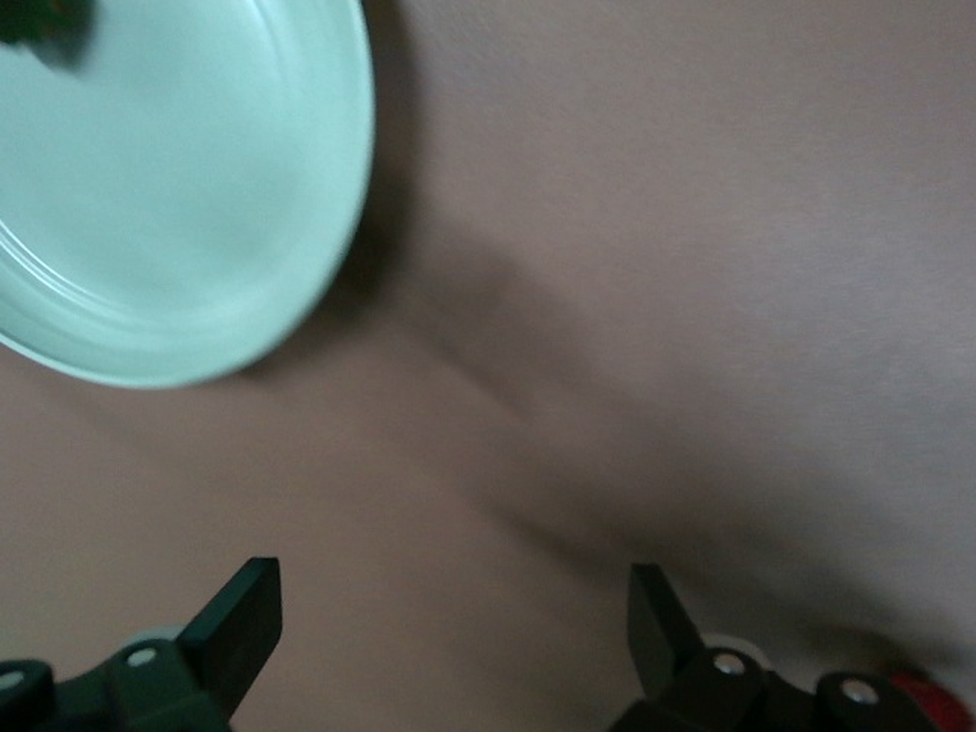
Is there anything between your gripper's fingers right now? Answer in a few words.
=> No, nothing.
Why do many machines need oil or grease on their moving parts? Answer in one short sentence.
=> Lubrication reduces friction, which limits wear and heat.
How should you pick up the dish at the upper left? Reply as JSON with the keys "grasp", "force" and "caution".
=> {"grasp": "pinch the rim", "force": "gentle but firm", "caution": "keep it level so that whatever is on it doesn't slide off"}
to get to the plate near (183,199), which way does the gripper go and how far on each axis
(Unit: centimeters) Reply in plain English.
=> The plate near (183,199) is 10 cm left, 12 cm up and 6 cm forward.
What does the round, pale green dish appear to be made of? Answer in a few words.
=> Probably plastic or glazed ceramic.
